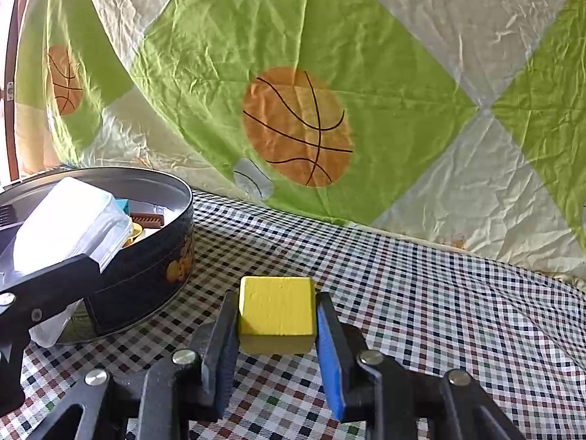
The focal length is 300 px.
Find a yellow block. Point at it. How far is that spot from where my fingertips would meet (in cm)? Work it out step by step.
Where the fingertips would meet: pixel (277, 305), depth ≈ 12.9 cm
Yellow block: pixel (276, 306), depth ≈ 10.9 cm
Ahead = object depth - fingertip depth = 10.9 - 12.9 = -2.0 cm
Right of the fingertips ≈ -0.1 cm
Down from the fingertips ≈ -0.5 cm
Total distance = √(ahead² + right² + down²) = √((-2.0)² + (-0.1)² + (-0.5)²) = 2.1 cm
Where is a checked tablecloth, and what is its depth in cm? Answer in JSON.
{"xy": [464, 326], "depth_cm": 24.3}
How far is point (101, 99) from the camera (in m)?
0.463
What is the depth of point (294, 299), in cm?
11.1
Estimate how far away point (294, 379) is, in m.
0.187
